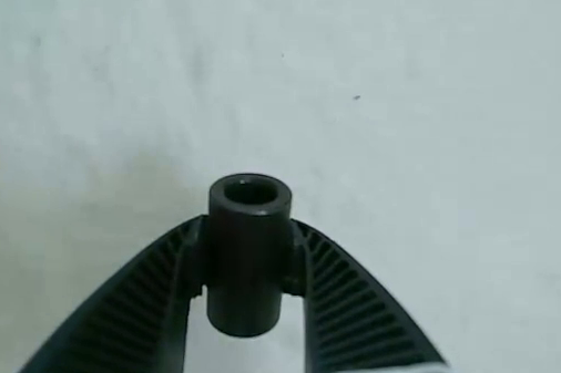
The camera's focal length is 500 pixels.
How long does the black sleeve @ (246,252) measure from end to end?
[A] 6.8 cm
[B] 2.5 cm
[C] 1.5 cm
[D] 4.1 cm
[D] 4.1 cm
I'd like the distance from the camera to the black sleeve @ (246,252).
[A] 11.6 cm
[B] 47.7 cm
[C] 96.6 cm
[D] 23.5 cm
[A] 11.6 cm
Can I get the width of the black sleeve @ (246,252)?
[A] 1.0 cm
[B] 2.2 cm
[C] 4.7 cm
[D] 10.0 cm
[B] 2.2 cm
